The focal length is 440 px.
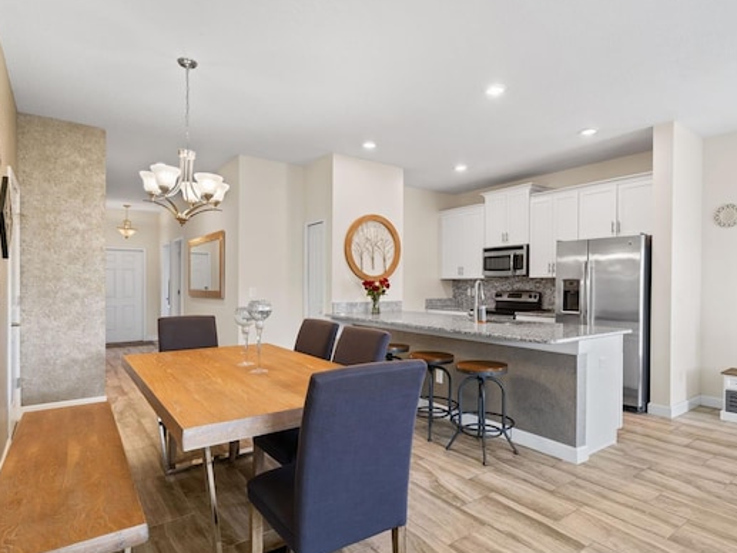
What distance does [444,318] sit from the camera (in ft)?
13.3

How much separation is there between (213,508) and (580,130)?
417 cm

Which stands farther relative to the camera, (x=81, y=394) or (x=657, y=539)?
(x=81, y=394)

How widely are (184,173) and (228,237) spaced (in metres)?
2.34

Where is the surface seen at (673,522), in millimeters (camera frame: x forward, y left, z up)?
(2151, -1549, -1249)

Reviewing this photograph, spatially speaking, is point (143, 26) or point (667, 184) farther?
point (667, 184)

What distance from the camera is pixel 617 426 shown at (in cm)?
326

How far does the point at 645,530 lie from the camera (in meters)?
2.08

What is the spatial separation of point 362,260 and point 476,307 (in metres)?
1.78

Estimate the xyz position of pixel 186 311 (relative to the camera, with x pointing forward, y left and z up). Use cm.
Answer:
(704, 290, -56)

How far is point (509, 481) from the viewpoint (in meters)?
2.62

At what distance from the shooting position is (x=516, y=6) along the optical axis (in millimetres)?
2269

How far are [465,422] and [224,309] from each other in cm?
320

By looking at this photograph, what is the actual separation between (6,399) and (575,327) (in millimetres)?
4134

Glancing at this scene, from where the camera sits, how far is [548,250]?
17.0 ft

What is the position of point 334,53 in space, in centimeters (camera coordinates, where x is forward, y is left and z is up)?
(277, 21, 140)

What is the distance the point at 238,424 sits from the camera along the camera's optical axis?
1476 millimetres

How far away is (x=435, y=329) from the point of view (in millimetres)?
3302

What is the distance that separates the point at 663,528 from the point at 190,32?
3.67 metres

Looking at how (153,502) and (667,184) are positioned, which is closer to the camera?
(153,502)

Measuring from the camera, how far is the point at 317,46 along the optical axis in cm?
269

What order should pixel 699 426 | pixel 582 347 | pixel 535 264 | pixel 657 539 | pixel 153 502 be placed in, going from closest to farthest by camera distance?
pixel 657 539
pixel 153 502
pixel 582 347
pixel 699 426
pixel 535 264

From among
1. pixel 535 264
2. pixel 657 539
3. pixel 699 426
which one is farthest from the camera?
pixel 535 264
